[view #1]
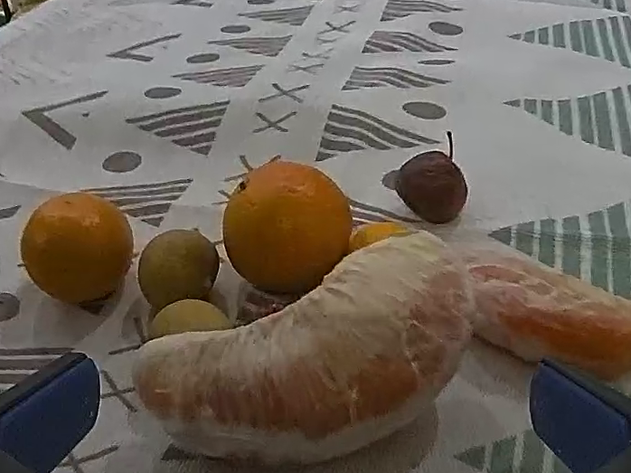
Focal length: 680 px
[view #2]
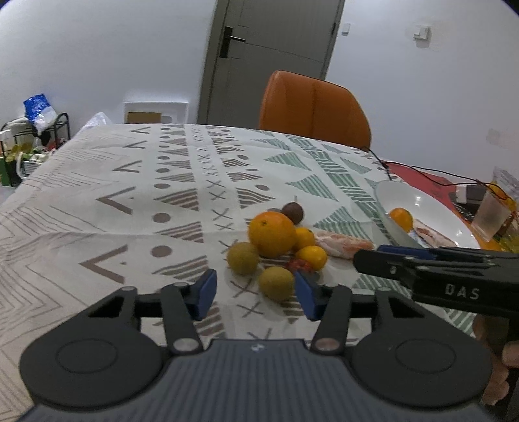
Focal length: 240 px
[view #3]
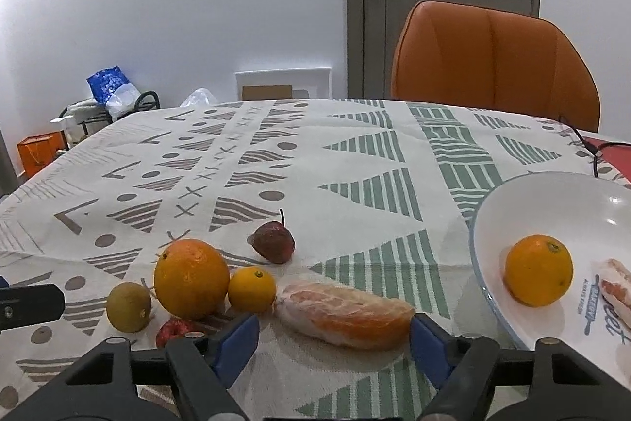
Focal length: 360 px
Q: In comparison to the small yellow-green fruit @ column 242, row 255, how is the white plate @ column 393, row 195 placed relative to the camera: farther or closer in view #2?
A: farther
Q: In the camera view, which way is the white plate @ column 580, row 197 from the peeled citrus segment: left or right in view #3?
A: right
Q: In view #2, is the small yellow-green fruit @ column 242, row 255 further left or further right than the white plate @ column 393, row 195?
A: left
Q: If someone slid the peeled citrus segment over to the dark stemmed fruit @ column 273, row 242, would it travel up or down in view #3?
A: up
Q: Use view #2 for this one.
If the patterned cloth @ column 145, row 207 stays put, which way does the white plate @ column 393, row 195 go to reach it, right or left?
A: left
